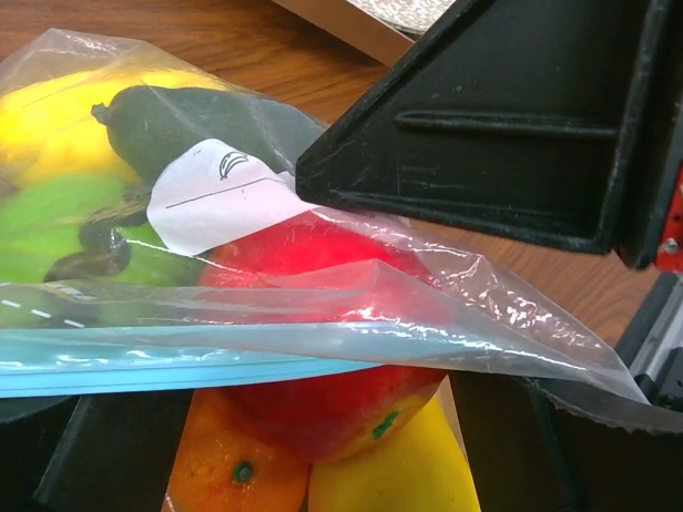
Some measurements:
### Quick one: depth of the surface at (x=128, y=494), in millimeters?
96 millimeters

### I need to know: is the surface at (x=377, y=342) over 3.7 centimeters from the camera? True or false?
true

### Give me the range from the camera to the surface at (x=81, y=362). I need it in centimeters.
7.9 centimeters

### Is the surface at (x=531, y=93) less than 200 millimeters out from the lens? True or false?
true

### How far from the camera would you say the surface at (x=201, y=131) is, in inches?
5.5 inches

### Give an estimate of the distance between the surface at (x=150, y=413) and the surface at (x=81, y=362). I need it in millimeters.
34 millimeters

